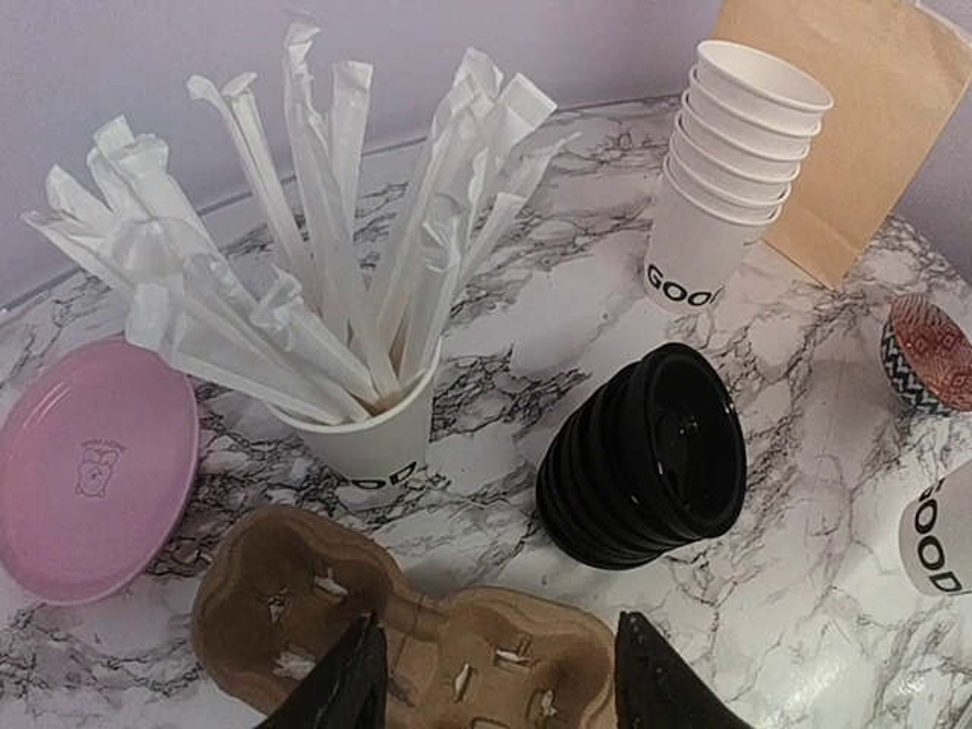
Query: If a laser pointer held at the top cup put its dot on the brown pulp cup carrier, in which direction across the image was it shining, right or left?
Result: Left
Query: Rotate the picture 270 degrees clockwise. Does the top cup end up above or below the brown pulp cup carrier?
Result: Above
